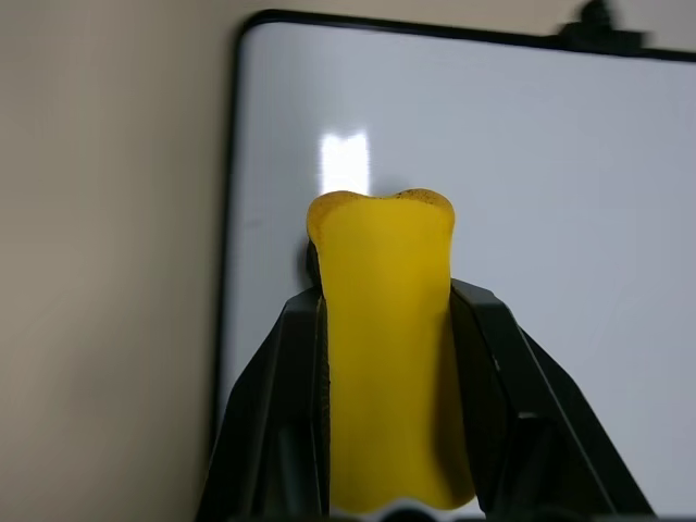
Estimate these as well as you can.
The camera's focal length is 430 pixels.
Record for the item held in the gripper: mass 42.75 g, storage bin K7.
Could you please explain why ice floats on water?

Ice floats because water expands as it freezes, making ice less dense than liquid water.

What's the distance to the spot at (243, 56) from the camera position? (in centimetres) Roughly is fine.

Approx. 13 cm.

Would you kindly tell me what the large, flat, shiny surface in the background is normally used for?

Writing and drawing with markers

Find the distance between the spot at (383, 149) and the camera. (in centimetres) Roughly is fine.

Approx. 13 cm.

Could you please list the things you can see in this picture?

I can see a yellow sponge-like object, black gripper fingers, a black-framed whiteboard, a beige wall and a small black fitting on the frame.

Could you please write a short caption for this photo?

A black gripper holds a yellow object in front of a blank whiteboard.

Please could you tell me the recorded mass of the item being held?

42.75 g

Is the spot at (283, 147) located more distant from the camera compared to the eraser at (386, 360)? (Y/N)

Y.

